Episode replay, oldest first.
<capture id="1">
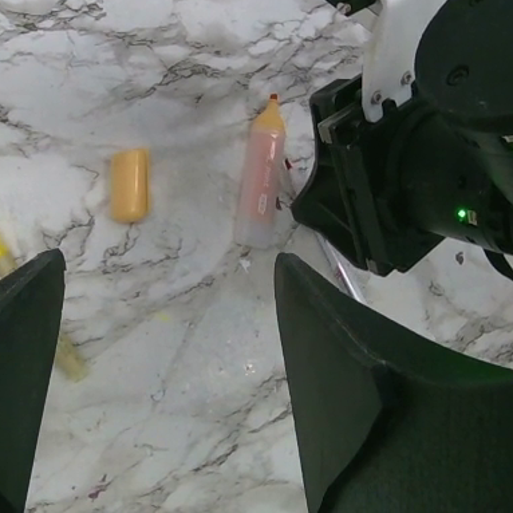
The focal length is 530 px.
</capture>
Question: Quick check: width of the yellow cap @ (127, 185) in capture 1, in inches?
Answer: 0.9 inches.

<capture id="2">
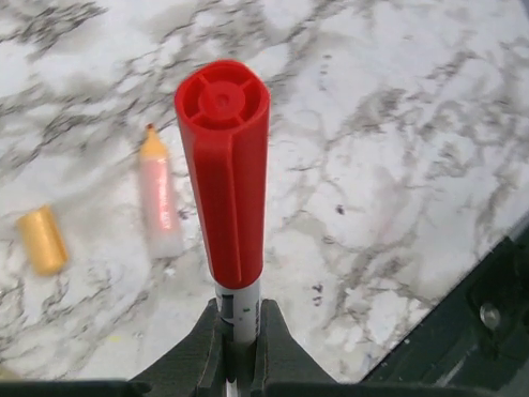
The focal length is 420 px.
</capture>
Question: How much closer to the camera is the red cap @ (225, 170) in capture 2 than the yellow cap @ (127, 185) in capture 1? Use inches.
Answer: 9.7 inches.

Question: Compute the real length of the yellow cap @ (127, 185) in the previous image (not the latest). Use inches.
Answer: 1.7 inches.

